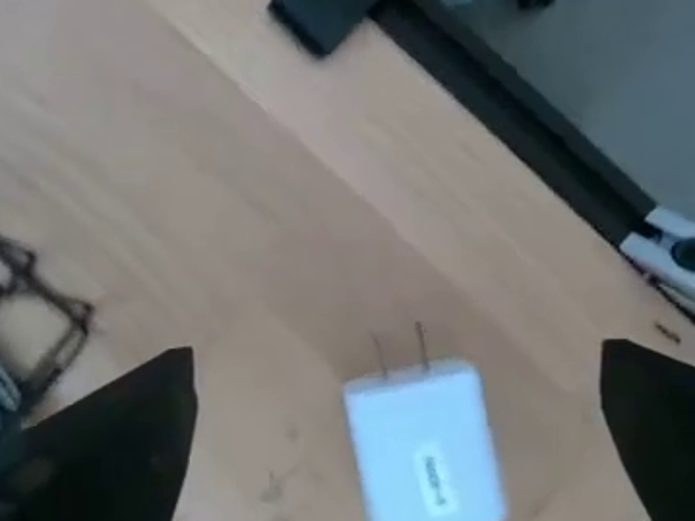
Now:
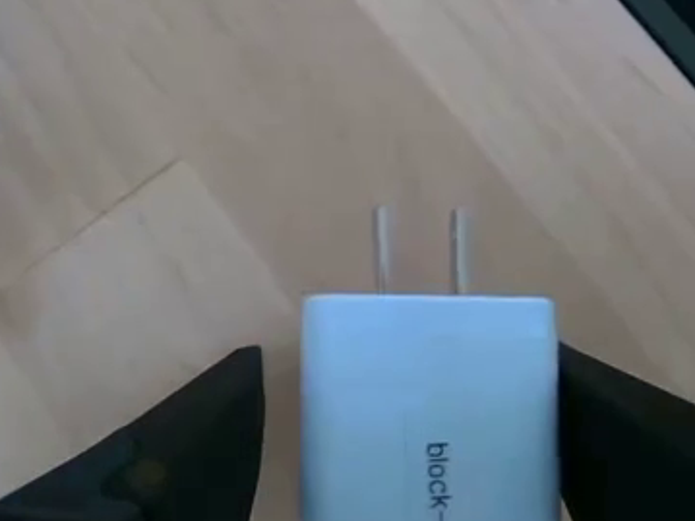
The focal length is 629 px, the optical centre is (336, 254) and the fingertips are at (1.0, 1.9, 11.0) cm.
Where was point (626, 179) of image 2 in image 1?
[517, 262]
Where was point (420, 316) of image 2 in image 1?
[409, 397]
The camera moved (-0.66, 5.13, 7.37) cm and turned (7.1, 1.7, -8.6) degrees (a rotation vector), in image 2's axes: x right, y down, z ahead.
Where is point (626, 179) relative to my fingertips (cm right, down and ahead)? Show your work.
In image 1: (517, 262)
Lens distortion: small
Corrected for the turn = (517, 262) rotated by (-7.1, -1.7, 8.6) degrees = (490, 366)
Shift in y = 366 - 179 = 187 px
Pixels from centre = 366 - 254 = 112 px
Depth = (focal length * move down - pixels from centre * move ahead) / shift = (629 * 5.13 - 112 * 7.37) / 187 = (3226.77 - 825.44) / 187 = 2401.33 / 187 = 12.8 cm
Right of the camera = (x - centre x) * depth / focal length = (626 - 336) * 12.8 / 629 = 5.9 cm
Down from the camera = (y - centre y) * depth / focal length = (179 - 254) * 12.8 / 629 = -1.5 cm
From the fingertips = (right, down, depth) - fingertips = (5.9, -1.5, 12.8) - (1.0, 1.9, 11.0) = (4.9, -3.4, 1.8) cm
Between the fingers? no
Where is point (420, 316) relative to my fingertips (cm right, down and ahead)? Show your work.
In image 1: (409, 397)
Lens distortion: small
Corrected for the turn = (409, 397) rotated by (-7.1, -1.7, 8.6) degrees = (364, 489)
Shift in y = 489 - 316 = 173 px
Pixels from centre = 489 - 254 = 235 px
Depth = (focal length * move down - pixels from centre * move ahead) / shift = (629 * 5.13 - 235 * 7.37) / 173 = (3226.77 - 1731.95) / 173 = 1494.82 / 173 = 8.6 cm
Right of the camera = (x - centre x) * depth / focal length = (420 - 336) * 8.6 / 629 = 1.1 cm
Down from the camera = (y - centre y) * depth / focal length = (316 - 254) * 8.6 / 629 = 0.8 cm
From the fingertips = (right, down, depth) - fingertips = (1.1, 0.8, 8.6) - (1.0, 1.9, 11.0) = (0.1, -1.1, -2.4) cm
Between the fingers? maybe
